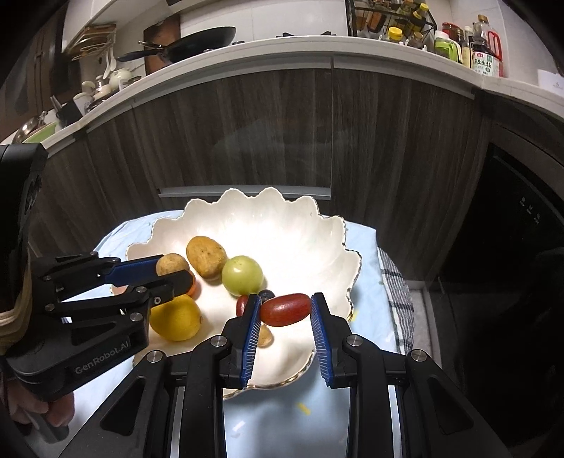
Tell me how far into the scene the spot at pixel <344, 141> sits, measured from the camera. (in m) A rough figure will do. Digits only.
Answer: 0.45
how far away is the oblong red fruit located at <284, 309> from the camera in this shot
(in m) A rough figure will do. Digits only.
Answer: 0.11
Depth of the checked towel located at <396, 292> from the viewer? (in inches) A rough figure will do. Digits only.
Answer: 10
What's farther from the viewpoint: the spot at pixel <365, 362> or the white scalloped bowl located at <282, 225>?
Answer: white scalloped bowl located at <282, 225>
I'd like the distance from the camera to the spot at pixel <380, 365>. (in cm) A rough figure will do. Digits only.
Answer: 6
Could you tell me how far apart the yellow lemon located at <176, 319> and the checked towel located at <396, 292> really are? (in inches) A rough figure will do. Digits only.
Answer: 10
